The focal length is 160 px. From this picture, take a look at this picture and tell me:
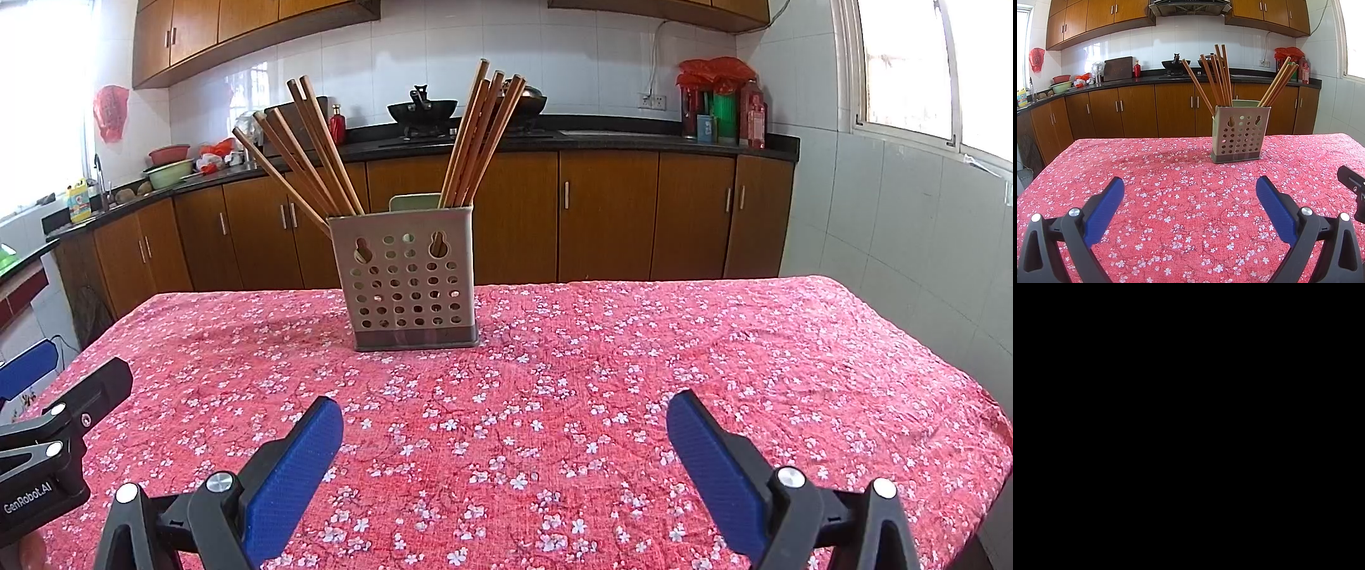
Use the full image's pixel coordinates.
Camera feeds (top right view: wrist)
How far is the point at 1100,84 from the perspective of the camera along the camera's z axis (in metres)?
1.536

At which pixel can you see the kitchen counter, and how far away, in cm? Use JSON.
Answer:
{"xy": [1145, 78], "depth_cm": 154.5}

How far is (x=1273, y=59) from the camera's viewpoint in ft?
5.946

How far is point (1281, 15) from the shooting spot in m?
1.236

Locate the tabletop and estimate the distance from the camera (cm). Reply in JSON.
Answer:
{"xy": [1166, 172], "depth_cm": 35.7}

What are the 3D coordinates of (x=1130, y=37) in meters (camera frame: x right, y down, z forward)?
(-0.799, -1.353, 1.678)

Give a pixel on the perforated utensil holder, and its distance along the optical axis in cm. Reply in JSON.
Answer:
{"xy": [1240, 133], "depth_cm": 36.5}

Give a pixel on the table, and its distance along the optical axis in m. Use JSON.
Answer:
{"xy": [1166, 151], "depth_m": 0.436}

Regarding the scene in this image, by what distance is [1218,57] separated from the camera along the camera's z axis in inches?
10.38

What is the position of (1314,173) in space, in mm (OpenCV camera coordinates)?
(314, 86, 314)

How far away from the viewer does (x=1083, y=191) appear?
274 mm

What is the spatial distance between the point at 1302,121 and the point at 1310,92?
14.90 inches

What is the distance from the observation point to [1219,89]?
0.303 meters

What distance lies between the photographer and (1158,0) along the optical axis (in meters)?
1.136

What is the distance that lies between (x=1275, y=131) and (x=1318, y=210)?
163.5 cm

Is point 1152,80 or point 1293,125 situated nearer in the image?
point 1152,80

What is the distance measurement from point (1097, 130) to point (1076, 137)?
39.0cm

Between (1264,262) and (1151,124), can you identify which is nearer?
(1264,262)

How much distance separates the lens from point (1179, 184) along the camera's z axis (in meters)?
0.319

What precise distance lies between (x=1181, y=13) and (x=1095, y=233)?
2146mm

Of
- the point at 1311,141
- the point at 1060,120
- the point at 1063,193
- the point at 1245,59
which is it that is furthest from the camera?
the point at 1245,59
